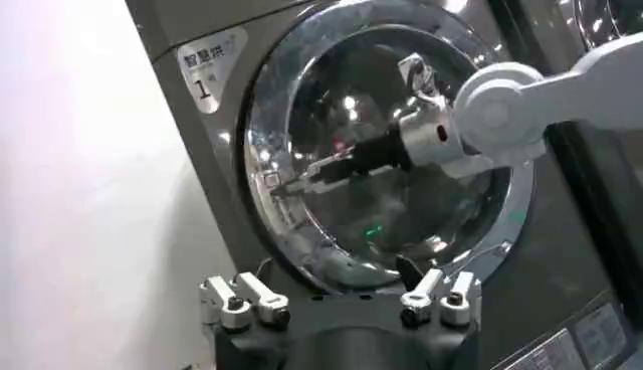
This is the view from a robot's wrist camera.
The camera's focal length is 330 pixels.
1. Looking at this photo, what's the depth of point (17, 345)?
approximately 1.15 m
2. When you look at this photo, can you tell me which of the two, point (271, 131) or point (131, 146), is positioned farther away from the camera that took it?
point (131, 146)
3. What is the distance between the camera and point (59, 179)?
approximately 1.23 m
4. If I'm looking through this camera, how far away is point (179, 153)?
approximately 1.31 m
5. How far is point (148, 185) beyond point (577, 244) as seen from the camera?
approximately 0.66 m
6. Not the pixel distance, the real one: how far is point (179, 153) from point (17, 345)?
approximately 0.86 m
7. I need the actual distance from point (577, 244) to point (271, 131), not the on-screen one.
approximately 0.61 m
